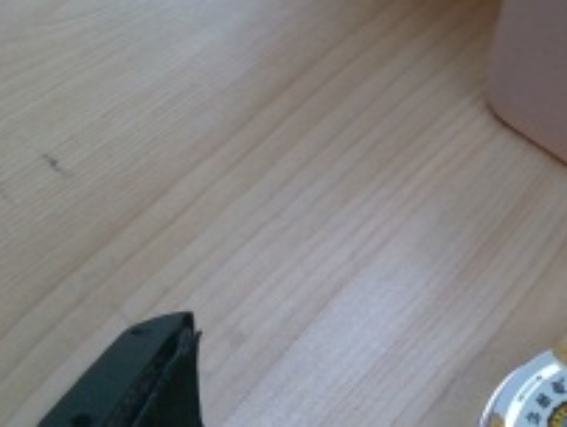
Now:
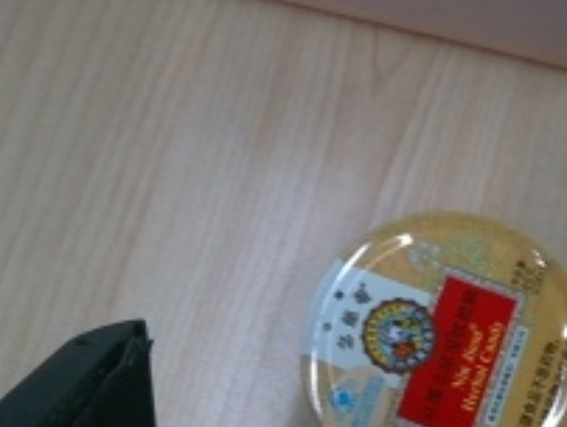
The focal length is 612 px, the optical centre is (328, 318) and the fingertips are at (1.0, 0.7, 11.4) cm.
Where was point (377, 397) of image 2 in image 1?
out of view
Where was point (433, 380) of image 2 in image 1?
out of view
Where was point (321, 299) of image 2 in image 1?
[524, 374]
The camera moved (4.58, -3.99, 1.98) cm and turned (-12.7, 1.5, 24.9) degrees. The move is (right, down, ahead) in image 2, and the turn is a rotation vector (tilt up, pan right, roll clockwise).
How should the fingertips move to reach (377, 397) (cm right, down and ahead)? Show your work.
Same point in image 1: out of view, so can't triangulate
Depth by eye ≈ 14.4 cm
Right of the camera = (x - centre x) · depth / focal length = (377 - 328) · 14.4 / 612 = 1.2 cm
Down from the camera = (y - centre y) · depth / focal length = (397 - 318) · 14.4 / 612 = 1.9 cm
From the fingertips = (right, down, depth) - fingertips = (1.2, 1.9, 14.4) - (1.0, 0.7, 11.4) = (0.2, 1.2, 3.0) cm
Would closing now pinch that exact spot? no
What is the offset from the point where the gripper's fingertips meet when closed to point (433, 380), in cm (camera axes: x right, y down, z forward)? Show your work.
Same point in image 1: out of view, so can't triangulate
Depth by eye ≈ 14.4 cm
Right of the camera = (x - centre x) · depth / focal length = (433 - 328) · 14.4 / 612 = 2.5 cm
Down from the camera = (y - centre y) · depth / focal length = (380 - 318) · 14.4 / 612 = 1.5 cm
From the fingertips = (right, down, depth) - fingertips = (2.5, 1.5, 14.4) - (1.0, 0.7, 11.4) = (1.5, 0.8, 3.0) cm
Would closing now pinch that exact spot? no
